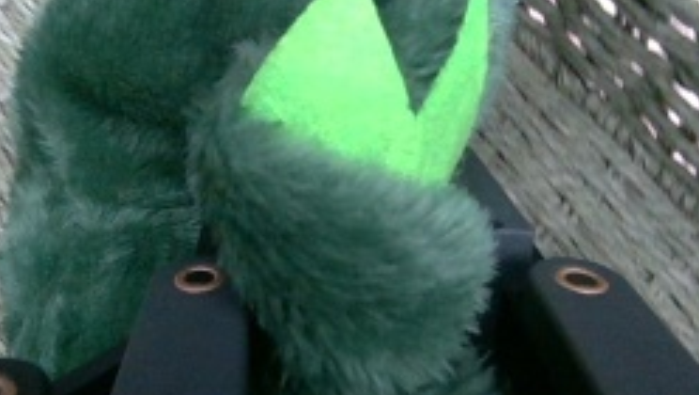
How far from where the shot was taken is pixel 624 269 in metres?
0.17

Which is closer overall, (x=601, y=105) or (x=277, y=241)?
(x=277, y=241)

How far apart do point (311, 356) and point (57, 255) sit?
5.3cm

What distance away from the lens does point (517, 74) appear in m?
0.18

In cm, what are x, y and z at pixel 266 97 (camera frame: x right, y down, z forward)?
(-1.1, -1.3, 7.7)

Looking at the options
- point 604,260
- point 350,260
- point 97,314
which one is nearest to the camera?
point 350,260

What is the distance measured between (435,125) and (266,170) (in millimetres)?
26

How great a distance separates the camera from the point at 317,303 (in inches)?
2.78

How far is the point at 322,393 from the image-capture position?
0.233 ft

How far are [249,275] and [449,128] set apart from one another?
0.04m

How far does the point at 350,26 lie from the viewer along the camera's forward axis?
0.08 metres

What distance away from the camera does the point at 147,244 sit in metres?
0.09

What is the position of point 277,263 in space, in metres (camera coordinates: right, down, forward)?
(-0.008, 0.008, 0.072)

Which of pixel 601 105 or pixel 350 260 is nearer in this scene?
pixel 350 260

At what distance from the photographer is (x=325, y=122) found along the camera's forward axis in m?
0.08

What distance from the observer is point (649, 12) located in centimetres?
12.9

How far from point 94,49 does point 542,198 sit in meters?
0.12

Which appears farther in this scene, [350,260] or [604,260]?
[604,260]

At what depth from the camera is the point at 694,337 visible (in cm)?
16.6

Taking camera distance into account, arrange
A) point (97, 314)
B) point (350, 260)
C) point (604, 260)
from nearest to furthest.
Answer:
point (350, 260) → point (97, 314) → point (604, 260)

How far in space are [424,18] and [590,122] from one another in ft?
0.34

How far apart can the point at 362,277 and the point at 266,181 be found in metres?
0.02

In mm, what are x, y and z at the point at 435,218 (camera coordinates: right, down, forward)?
(10, 2, 73)
